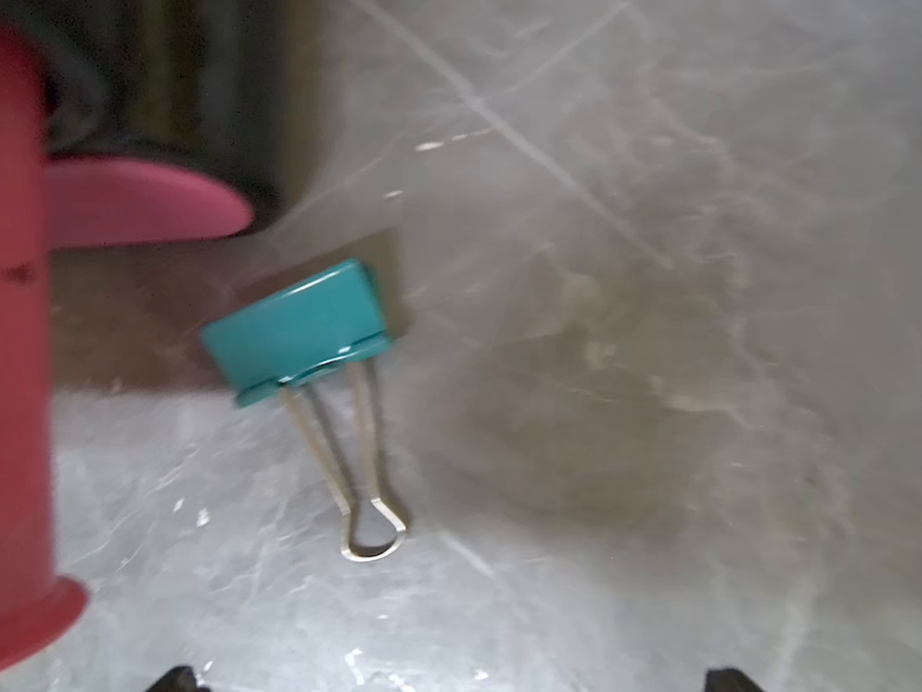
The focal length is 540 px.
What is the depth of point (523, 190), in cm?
16.1
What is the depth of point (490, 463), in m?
0.160
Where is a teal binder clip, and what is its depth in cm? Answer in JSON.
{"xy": [314, 330], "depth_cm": 15.7}
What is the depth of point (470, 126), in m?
0.165
